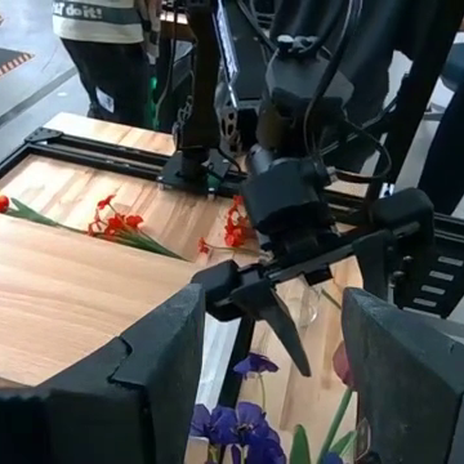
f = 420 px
Distance, please: fingertips to the flower located at (257, 362). Measure in m. Answer: approx 0.213 meters
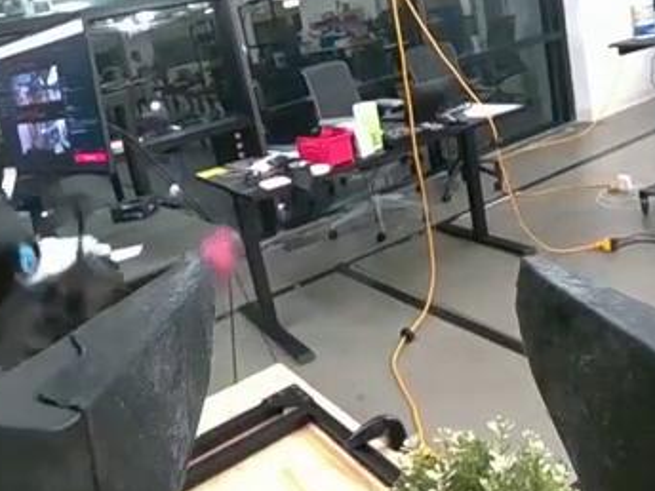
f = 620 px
Distance, please: fingertips to the bushy green plant located at (482, 476). Measure in m. Answer: approx 0.403 meters
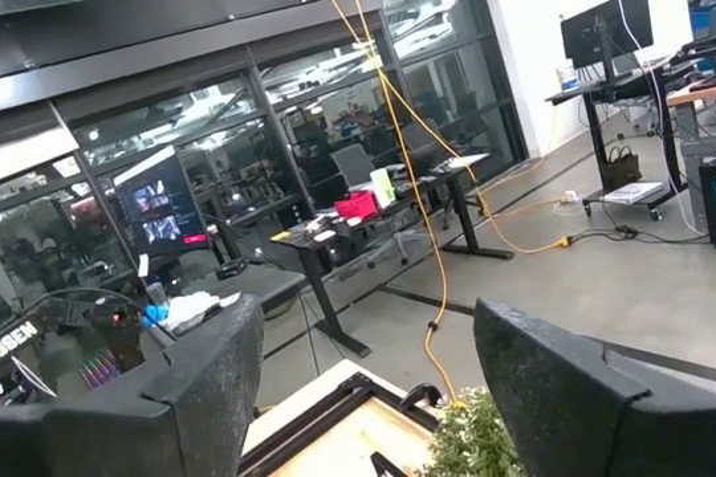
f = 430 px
Distance, please: fingertips to the bushy green plant located at (474, 449). Measure in m. Answer: approx 0.384 meters
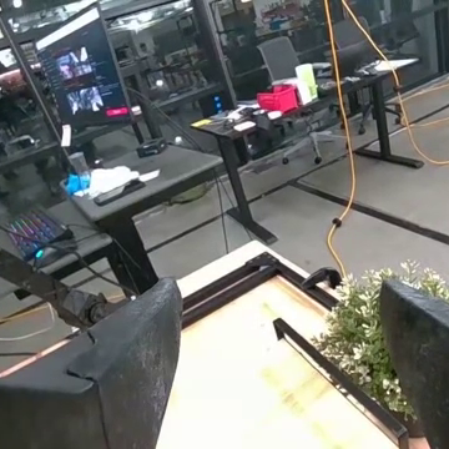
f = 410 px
Distance, please: fingertips to the bushy green plant located at (351, 343). Measure in m. Answer: approx 0.357 meters
